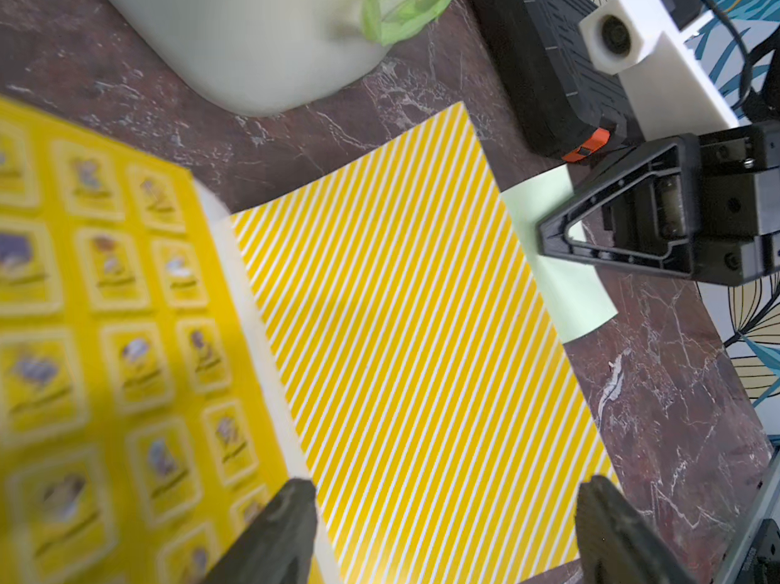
<question>Say whether the pale green sticky note is left of the gripper.</question>
<answer>No.</answer>
<question>How far forward of the tool tip is the yellow cover at (452, 443), along the tool axis?</question>
<answer>2.4 inches.</answer>
<question>How much farther forward along the approach axis is the pale green sticky note than the fingertips?</question>
<answer>4.5 inches.</answer>
<question>With a tolerance of 1 inch, is the gripper pointed at the yellow cover at (452, 443)?</question>
<answer>No.</answer>
